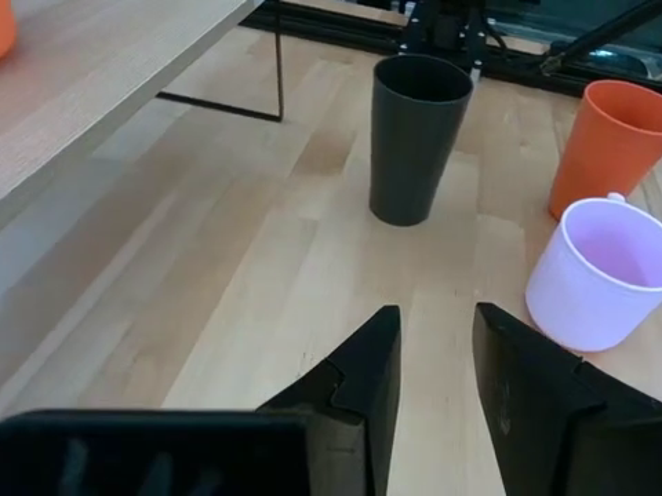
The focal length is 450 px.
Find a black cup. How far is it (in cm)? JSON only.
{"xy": [421, 84], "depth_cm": 37.3}
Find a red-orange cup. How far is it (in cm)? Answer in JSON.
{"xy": [611, 137], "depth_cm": 35.7}
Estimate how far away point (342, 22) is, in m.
0.677
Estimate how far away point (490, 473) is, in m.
0.278
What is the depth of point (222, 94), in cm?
52.6
